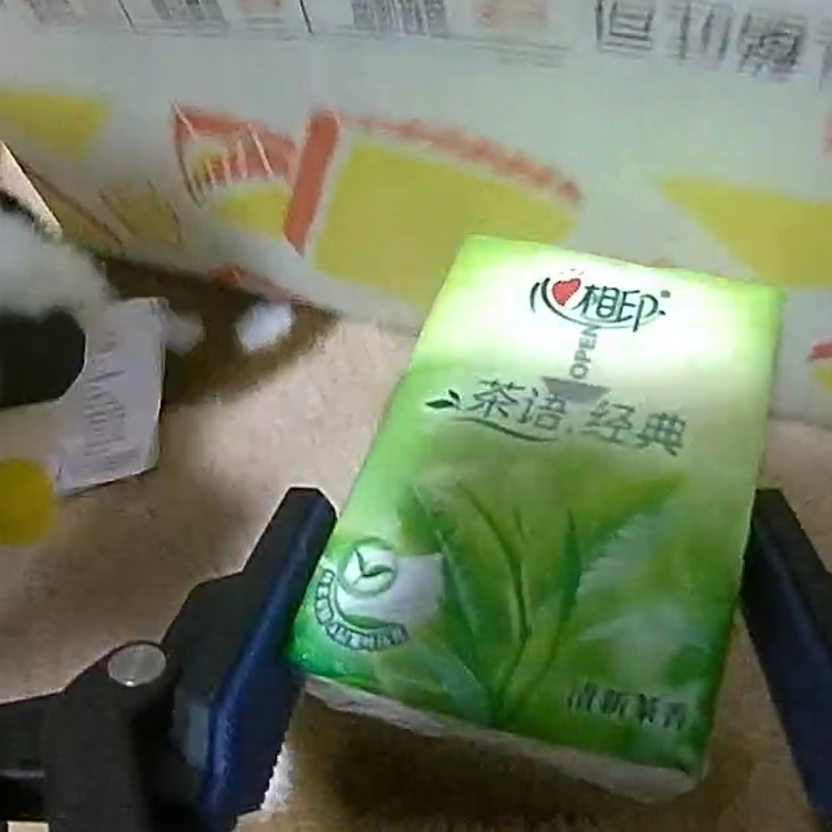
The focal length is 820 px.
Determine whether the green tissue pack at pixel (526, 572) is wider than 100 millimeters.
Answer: No
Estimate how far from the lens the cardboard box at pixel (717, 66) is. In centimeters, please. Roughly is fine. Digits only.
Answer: 10
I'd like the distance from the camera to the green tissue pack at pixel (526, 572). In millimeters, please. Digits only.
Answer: 99
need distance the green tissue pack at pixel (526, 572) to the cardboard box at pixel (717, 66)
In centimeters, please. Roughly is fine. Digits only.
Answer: 7
